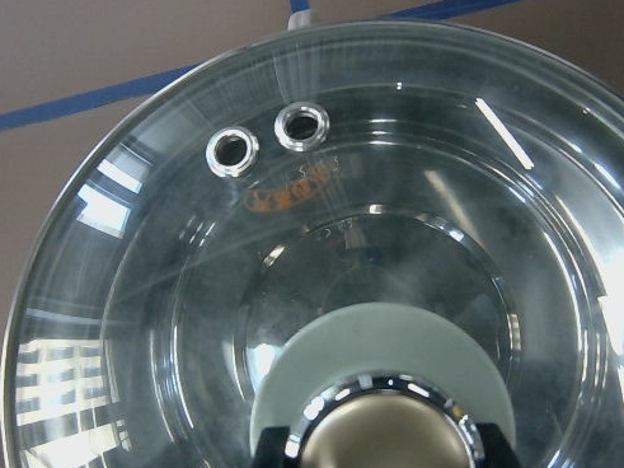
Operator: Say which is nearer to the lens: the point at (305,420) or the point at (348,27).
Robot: The point at (305,420).
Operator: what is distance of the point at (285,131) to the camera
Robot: Around 8.0 inches.
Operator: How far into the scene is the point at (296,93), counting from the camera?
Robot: Around 7.7 inches.
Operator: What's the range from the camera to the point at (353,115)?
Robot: Around 7.9 inches.
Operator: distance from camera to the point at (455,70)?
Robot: Around 7.3 inches.
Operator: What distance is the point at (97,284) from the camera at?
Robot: Around 8.0 inches.
